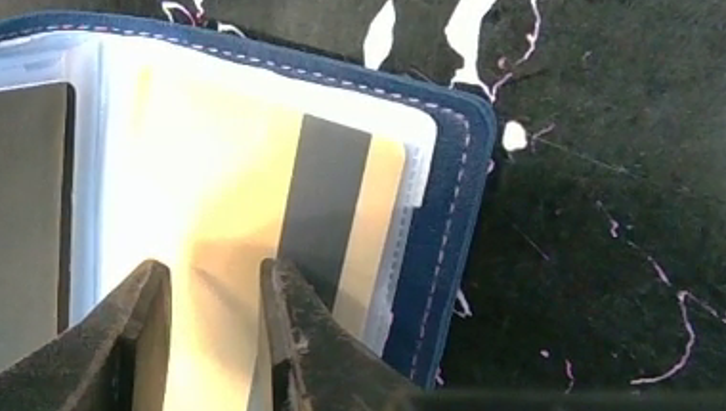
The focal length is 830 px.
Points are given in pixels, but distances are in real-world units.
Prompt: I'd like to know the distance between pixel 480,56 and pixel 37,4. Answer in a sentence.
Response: In the real scene, pixel 480,56 and pixel 37,4 are separated by 0.096 meters, point to point.

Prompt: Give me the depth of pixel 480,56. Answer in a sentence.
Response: Seen from the camera, pixel 480,56 lies at a depth of 0.133 meters.

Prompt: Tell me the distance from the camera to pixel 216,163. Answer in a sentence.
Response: From the viewpoint of this photo, pixel 216,163 is 0.151 meters away.

